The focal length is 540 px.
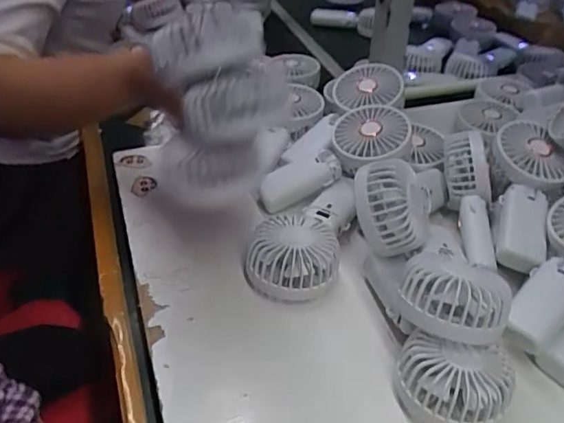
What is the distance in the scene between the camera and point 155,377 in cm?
44.2

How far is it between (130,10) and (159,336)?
2.452ft

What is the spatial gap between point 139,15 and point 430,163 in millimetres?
659

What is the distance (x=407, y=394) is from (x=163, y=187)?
0.38m

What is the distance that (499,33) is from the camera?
112.6cm

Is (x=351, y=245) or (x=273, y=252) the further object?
(x=351, y=245)

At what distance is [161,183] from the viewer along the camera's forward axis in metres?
0.66

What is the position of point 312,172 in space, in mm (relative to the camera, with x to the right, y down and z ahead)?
(34, -45, 616)

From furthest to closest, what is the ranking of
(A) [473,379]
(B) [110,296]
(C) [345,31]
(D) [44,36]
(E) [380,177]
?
(C) [345,31] → (D) [44,36] → (B) [110,296] → (E) [380,177] → (A) [473,379]

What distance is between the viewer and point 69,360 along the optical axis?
806 millimetres

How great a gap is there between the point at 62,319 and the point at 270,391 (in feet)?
1.90

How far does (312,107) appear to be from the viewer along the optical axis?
72.6 centimetres

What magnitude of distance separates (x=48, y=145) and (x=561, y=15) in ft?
3.88

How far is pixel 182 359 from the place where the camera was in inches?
18.02

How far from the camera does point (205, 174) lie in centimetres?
45.9

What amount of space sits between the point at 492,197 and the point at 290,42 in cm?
74.4

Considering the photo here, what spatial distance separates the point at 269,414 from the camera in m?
0.42

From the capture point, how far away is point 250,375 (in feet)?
1.46

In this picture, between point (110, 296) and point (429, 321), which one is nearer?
point (429, 321)

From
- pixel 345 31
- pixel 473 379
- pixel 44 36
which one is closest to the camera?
pixel 473 379

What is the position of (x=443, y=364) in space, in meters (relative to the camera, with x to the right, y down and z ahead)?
(0.121, 0.114, 0.402)

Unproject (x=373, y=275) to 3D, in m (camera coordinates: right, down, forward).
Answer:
(0.088, 0.061, 0.523)

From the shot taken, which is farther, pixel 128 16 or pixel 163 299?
pixel 128 16
